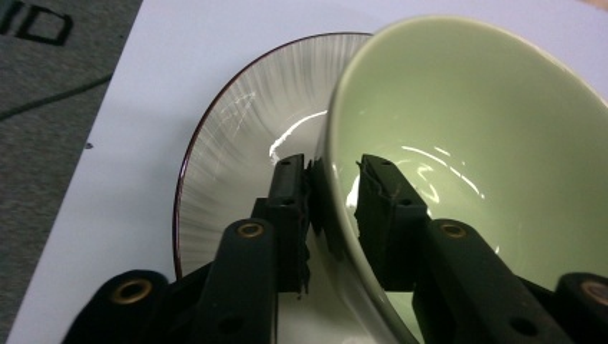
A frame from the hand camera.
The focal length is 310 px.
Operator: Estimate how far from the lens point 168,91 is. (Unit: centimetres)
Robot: approx. 14.6 centimetres
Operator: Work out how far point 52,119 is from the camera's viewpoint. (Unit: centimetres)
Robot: approx. 72.2 centimetres
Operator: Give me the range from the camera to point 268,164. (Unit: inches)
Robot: approx. 5.4 inches
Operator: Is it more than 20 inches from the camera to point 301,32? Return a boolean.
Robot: false
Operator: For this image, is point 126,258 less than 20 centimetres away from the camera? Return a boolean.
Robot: true
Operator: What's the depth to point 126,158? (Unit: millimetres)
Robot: approx. 128 millimetres
